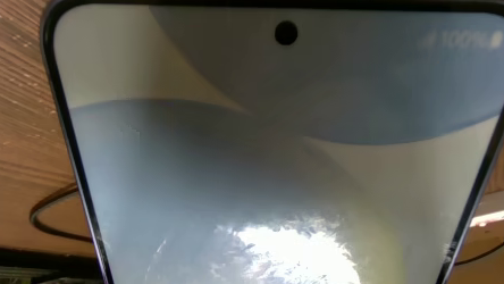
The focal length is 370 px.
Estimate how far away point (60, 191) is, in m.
0.267
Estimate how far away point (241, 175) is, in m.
0.069
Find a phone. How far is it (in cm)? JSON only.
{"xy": [286, 119], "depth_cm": 6.3}
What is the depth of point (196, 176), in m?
0.069
